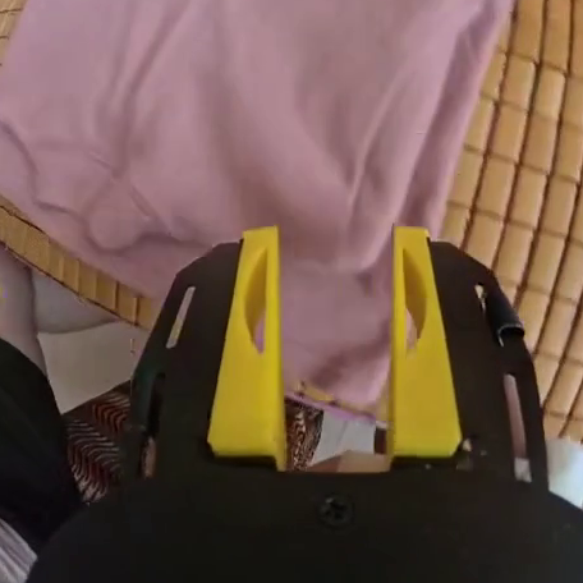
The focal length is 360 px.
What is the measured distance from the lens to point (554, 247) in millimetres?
176

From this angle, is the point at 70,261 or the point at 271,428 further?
the point at 70,261

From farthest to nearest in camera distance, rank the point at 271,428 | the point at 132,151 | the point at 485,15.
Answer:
the point at 132,151, the point at 485,15, the point at 271,428

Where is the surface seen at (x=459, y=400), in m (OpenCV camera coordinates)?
(0.033, 0.023, 0.066)

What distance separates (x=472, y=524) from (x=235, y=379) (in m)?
0.052

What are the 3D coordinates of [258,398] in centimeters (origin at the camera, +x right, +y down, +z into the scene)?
(-0.7, 2.2, 7.2)

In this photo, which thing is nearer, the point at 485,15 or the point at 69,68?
the point at 485,15

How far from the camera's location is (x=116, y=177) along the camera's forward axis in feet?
0.776

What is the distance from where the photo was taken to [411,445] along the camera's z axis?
62 mm

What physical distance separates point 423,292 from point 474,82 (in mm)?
164

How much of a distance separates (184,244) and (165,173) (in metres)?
0.049

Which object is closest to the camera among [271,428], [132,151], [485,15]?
[271,428]

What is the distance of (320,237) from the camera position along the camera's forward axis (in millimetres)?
198

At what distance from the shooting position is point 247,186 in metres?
0.208

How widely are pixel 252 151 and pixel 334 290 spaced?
0.096 m

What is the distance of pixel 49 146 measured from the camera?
25.0 centimetres

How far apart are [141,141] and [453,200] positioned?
0.689ft

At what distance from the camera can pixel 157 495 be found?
54mm

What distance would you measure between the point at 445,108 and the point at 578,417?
219mm

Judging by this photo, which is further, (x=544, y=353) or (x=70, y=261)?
(x=70, y=261)

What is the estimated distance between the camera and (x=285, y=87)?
197mm

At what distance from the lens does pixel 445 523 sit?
0.151ft

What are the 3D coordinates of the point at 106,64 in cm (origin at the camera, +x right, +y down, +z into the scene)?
(-15.4, -17.0, 22.8)
